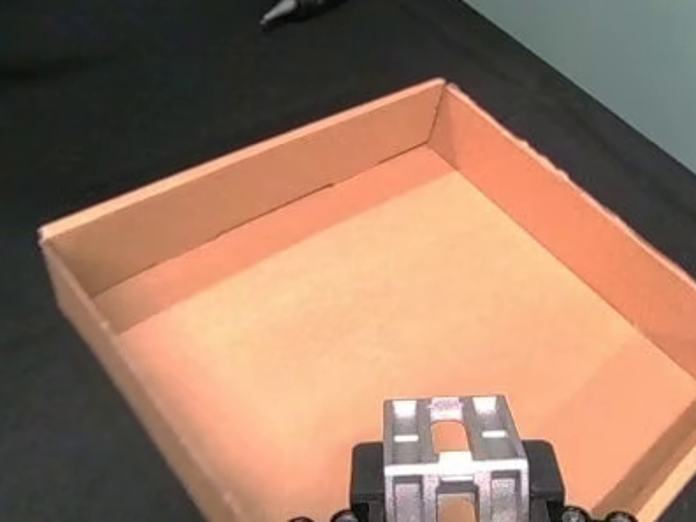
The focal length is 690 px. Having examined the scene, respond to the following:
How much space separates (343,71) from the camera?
1.322 ft

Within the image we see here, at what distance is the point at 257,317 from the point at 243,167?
62mm

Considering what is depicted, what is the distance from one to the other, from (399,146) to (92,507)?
21.3 cm

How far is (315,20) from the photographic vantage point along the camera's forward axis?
1.419ft

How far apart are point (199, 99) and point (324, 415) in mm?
190

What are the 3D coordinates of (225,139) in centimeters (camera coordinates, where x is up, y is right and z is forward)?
(6.1, -6.0, 34.9)

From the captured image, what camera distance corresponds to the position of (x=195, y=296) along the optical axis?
28.3 cm

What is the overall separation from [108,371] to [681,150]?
630 millimetres

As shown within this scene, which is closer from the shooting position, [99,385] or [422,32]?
[99,385]

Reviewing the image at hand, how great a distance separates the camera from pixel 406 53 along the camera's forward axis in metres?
0.424

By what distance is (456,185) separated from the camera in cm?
34.8

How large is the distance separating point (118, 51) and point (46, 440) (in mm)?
223

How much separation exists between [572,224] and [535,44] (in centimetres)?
54.8

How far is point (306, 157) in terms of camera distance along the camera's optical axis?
0.310m

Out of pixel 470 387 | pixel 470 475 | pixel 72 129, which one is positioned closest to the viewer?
pixel 470 475

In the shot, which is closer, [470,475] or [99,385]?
[470,475]

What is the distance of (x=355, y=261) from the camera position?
1.010 feet

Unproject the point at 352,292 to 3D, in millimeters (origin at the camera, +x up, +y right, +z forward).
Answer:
(-13, 2, 297)

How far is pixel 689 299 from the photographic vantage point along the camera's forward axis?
0.280 m

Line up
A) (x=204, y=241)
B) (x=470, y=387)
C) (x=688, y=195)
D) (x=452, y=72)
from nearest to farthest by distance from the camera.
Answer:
(x=470, y=387) < (x=204, y=241) < (x=688, y=195) < (x=452, y=72)

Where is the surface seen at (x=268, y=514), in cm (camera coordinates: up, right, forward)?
(-8.3, -2.6, 23.4)

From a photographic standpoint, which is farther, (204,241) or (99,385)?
(204,241)

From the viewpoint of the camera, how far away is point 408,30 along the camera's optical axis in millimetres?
441
